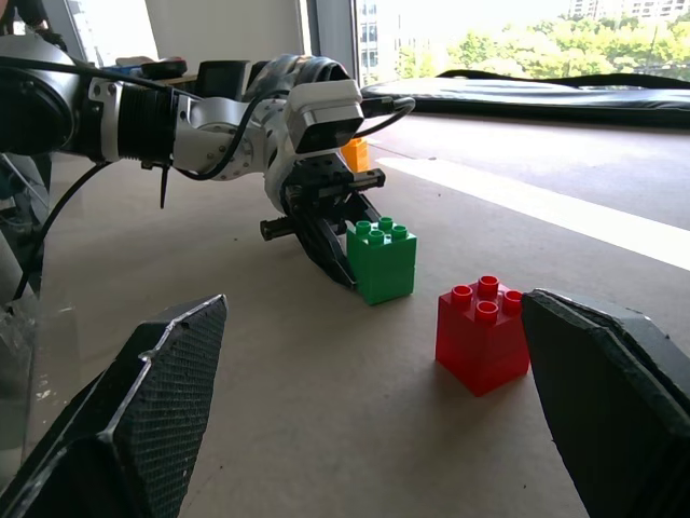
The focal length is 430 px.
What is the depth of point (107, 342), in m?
0.240
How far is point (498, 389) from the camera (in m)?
0.190
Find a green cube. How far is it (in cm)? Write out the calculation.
Pixel: (382, 248)
Edge pixels: (351, 265), (415, 254)
Apparent size = √((415 - 351)² + (265 - 254)²) = 65 px
Real size ≈ 3.9 cm
Distance from the camera = focal length · real size / apparent size = 430 · 3.9 / 65 = 25.8 cm
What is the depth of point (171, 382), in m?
0.072
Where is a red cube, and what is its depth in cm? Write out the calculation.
Pixel: (480, 334)
Edge pixels: (473, 284), (486, 392)
Apparent size = √((486 - 473)² + (392 - 284)²) = 109 px
Real size ≈ 4.8 cm
Distance from the camera = focal length · real size / apparent size = 430 · 4.8 / 109 = 18.9 cm
